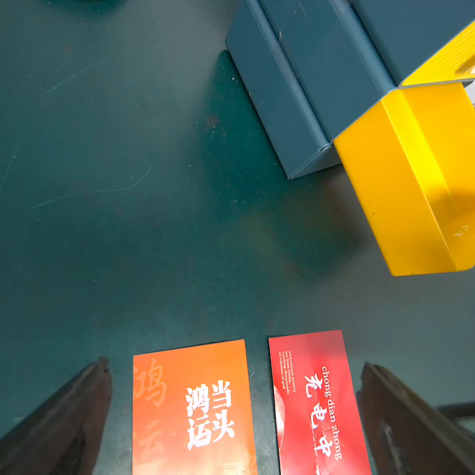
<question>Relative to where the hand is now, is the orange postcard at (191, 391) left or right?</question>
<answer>Left</answer>
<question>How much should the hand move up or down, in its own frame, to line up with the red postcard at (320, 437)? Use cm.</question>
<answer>Down by 18.8 centimeters</answer>
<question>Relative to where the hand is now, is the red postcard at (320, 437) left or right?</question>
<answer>Right</answer>
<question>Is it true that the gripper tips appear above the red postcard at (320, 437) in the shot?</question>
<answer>Yes</answer>
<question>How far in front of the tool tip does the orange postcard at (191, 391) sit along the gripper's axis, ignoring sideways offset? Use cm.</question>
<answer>7.7 centimeters</answer>
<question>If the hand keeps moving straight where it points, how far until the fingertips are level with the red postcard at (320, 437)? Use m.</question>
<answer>0.079 meters</answer>
